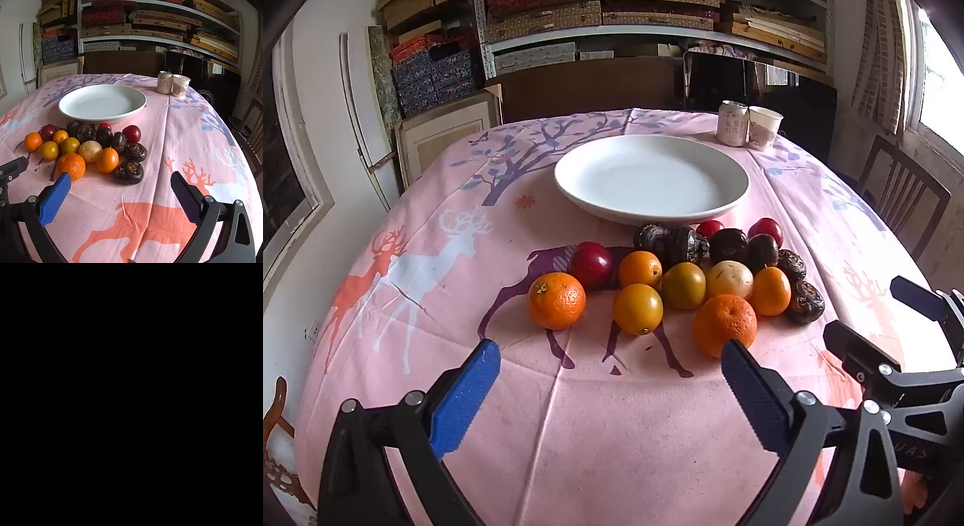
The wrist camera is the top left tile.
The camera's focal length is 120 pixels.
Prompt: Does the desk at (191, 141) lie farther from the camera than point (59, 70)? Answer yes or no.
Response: no

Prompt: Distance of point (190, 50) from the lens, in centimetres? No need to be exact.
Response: 106 centimetres

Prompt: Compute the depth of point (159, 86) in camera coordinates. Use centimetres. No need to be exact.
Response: 48 centimetres

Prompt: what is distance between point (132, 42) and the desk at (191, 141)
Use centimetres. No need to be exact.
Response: 134 centimetres

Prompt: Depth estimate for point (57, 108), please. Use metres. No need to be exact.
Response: 0.36 metres

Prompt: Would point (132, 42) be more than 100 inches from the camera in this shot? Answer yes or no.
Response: no

